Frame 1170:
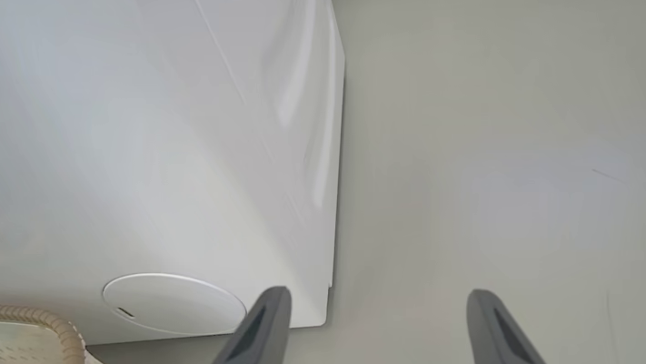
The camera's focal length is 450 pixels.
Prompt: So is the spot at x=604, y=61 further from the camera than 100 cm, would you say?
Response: nope

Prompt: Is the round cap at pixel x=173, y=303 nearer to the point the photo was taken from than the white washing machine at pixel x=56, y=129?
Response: nope

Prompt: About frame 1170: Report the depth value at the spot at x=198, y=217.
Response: 25.0 cm

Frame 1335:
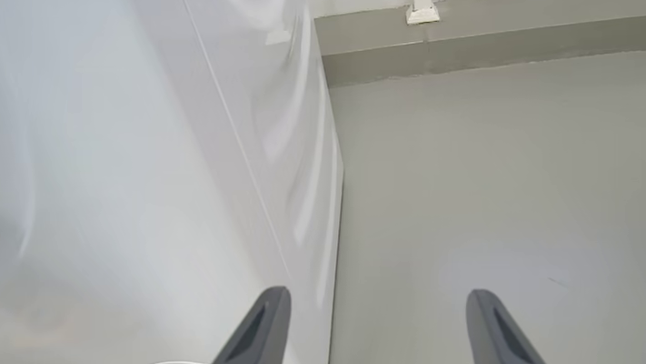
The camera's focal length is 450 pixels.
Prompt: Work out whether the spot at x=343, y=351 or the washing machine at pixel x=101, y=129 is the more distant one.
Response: the spot at x=343, y=351

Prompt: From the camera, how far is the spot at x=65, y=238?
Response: 27.0 cm

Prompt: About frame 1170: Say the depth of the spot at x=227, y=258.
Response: 28.2 cm

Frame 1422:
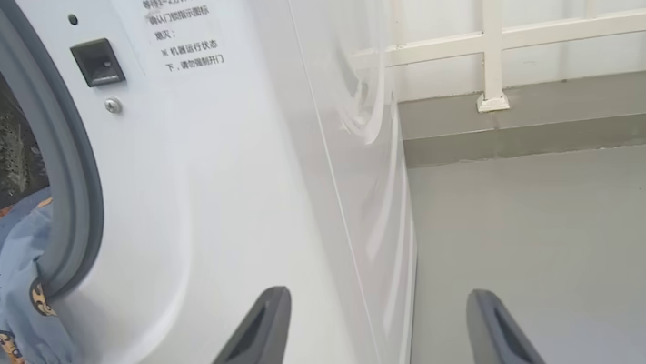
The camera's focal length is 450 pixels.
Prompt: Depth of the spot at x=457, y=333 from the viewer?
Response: 55.9 cm

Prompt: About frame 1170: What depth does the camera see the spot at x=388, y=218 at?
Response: 43.4 cm

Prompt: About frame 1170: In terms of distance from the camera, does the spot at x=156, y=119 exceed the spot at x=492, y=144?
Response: nope

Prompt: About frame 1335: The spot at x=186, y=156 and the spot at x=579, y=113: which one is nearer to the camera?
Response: the spot at x=186, y=156

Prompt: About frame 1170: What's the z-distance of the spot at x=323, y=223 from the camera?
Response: 38.1 cm

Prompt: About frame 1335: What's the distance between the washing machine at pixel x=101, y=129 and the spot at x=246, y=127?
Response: 8.7 cm

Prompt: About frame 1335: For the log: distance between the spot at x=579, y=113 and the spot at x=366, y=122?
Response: 35.6 cm

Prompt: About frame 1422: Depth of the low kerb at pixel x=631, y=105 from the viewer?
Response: 81.7 cm

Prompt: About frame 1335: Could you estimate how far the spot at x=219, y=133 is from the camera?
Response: 24.7 cm

